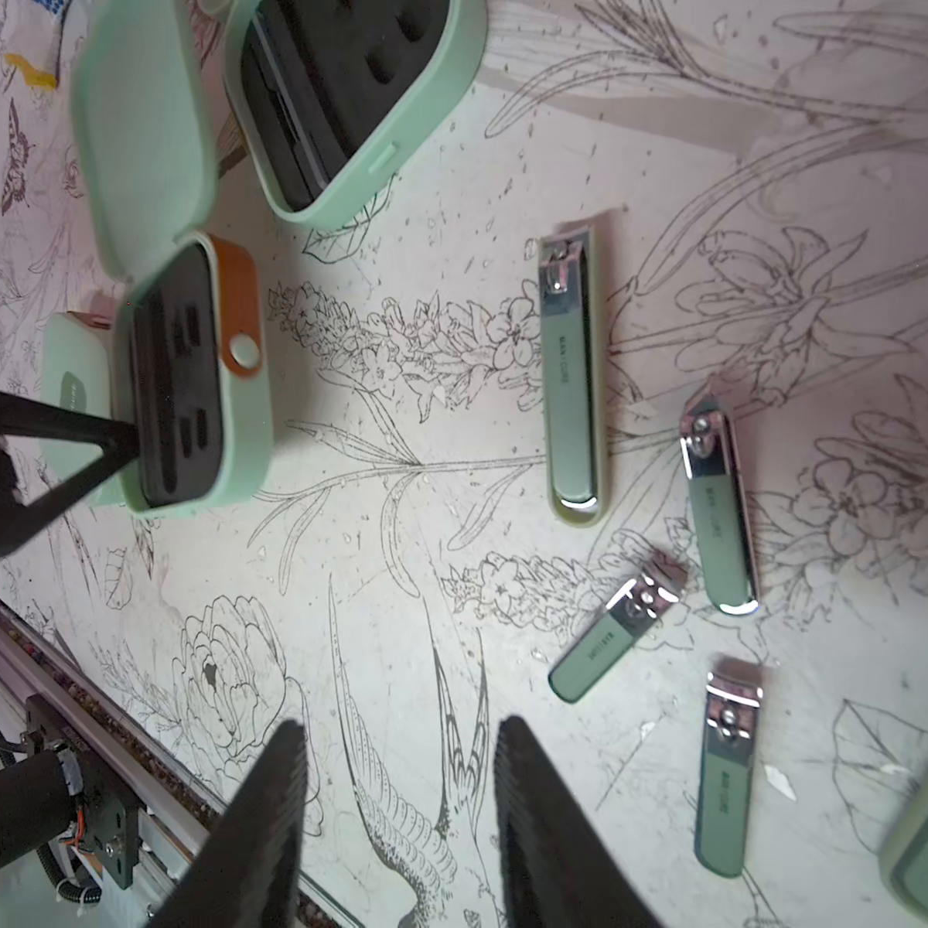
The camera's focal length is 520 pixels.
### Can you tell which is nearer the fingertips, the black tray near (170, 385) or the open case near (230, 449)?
The open case is nearer.

